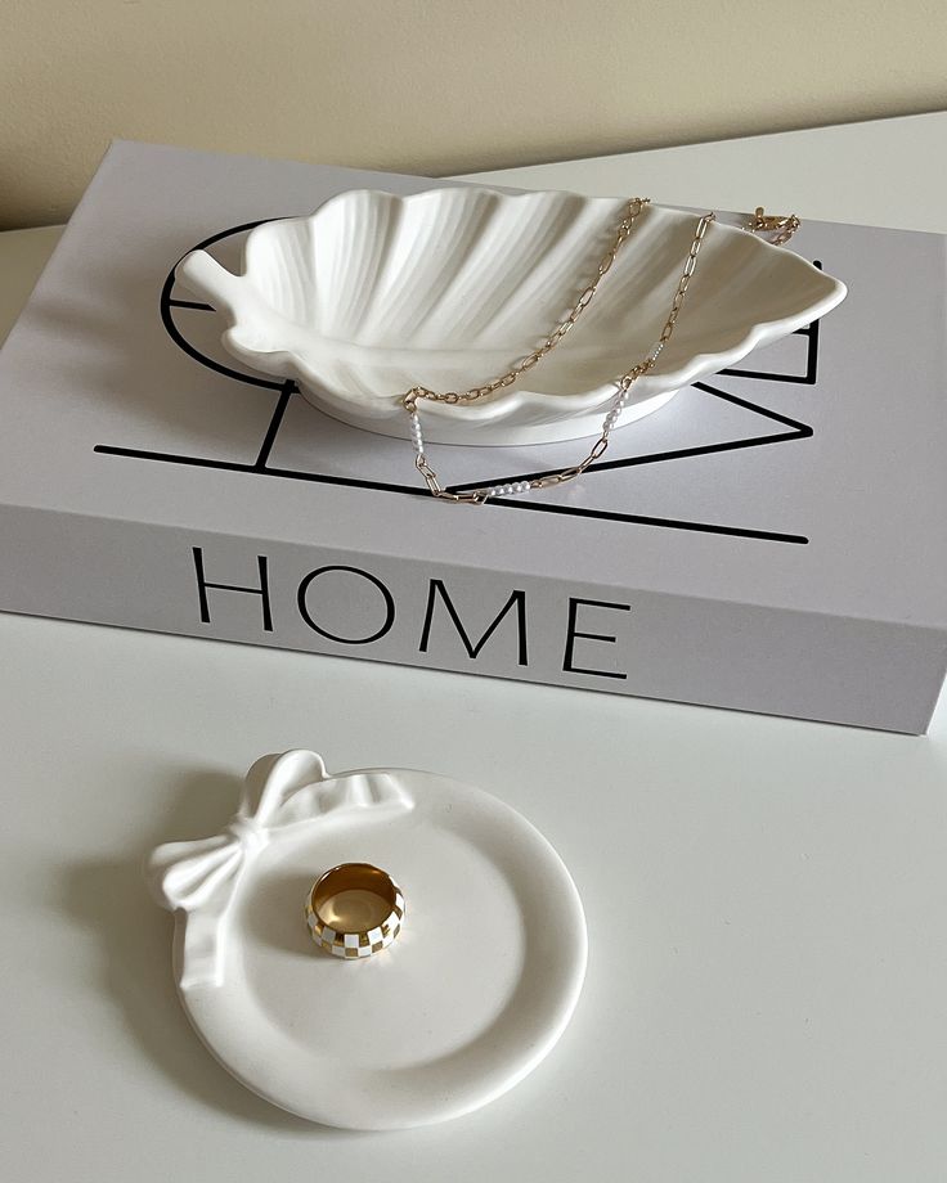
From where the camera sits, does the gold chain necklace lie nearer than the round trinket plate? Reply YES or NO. NO
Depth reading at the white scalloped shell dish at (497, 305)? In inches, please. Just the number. 23.7
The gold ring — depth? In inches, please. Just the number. 19.0
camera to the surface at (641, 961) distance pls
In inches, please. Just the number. 19.2
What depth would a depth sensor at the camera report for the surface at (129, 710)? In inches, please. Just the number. 21.1
